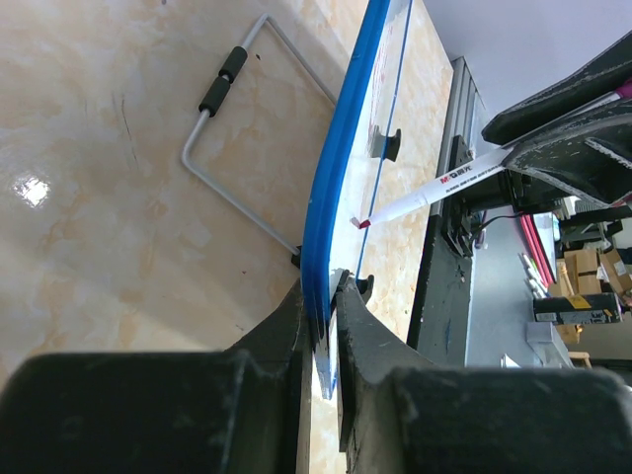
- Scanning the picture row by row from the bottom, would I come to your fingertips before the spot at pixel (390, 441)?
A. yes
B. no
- B.
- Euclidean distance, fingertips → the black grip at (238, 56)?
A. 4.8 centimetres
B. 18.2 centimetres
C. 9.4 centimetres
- B.
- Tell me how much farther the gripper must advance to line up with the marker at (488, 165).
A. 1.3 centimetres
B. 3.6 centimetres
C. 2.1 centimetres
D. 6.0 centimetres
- D.
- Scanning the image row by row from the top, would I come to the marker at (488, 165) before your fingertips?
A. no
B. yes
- B.
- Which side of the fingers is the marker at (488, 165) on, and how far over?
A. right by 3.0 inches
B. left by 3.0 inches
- A.
